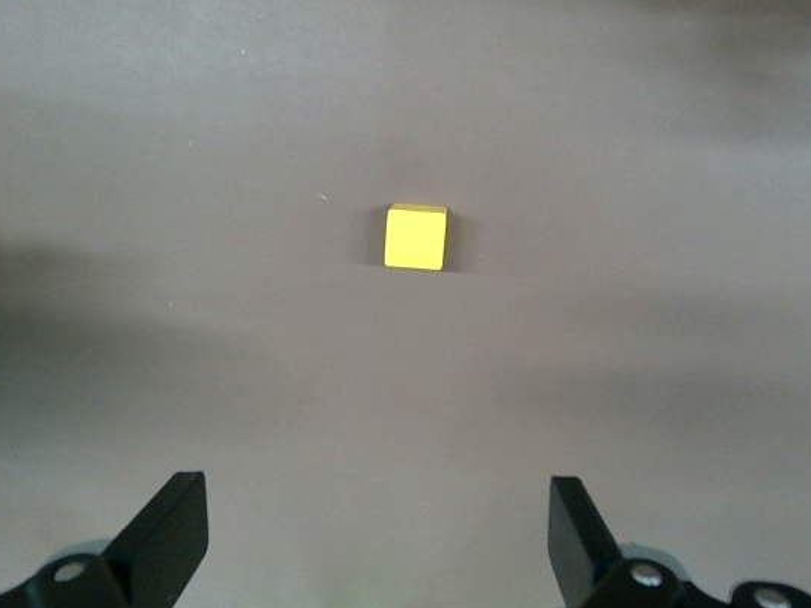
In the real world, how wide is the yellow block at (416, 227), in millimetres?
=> ~50 millimetres.
